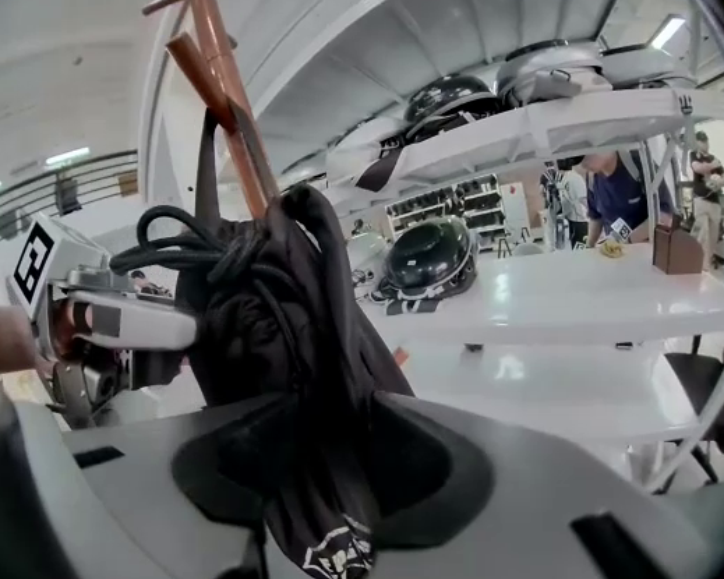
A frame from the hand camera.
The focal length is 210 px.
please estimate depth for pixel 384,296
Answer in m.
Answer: The camera is 0.827 meters from pixel 384,296.
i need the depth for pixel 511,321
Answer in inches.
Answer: That's 18.7 inches.
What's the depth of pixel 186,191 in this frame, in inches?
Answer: It's roughly 38.2 inches from the lens.
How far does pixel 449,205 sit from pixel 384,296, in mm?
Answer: Estimated: 4797 millimeters.
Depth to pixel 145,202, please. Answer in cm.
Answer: Pixel 145,202 sits about 212.5 centimeters away.
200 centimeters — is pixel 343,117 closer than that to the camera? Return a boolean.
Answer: true
